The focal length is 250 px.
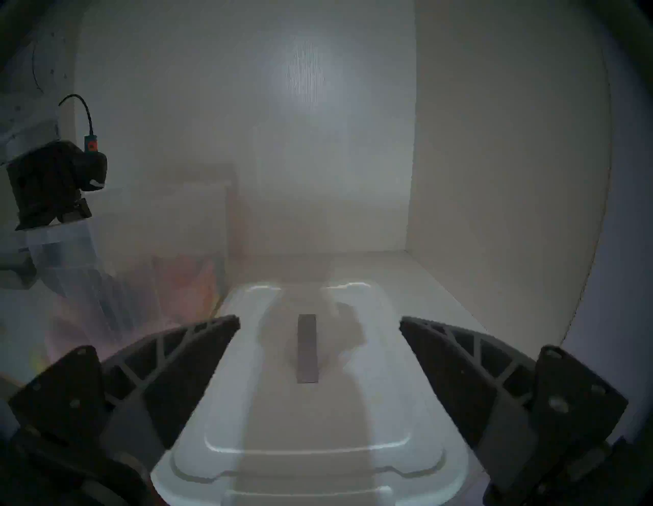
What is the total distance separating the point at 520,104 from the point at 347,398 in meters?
0.43

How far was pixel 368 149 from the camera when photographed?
2.111ft

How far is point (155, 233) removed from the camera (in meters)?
0.25

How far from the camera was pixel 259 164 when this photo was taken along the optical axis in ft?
2.11

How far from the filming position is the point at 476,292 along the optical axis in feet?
1.35

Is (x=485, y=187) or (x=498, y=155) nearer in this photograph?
(x=498, y=155)

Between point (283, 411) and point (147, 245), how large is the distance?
0.740ft

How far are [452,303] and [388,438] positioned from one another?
318 mm

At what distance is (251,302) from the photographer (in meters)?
0.46

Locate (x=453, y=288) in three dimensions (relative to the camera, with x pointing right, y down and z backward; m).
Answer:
(0.267, 0.079, -0.490)

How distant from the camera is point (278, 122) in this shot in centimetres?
60.7

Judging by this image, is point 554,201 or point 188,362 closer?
point 188,362

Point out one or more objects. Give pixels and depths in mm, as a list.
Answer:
- bin (117, 290): 210 mm

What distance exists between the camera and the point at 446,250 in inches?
20.14

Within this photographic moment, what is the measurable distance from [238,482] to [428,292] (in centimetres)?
45.4

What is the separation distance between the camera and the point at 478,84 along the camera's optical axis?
354mm

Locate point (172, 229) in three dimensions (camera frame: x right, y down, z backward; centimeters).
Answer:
(-18.1, -2.5, -28.5)

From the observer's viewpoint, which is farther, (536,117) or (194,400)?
(536,117)
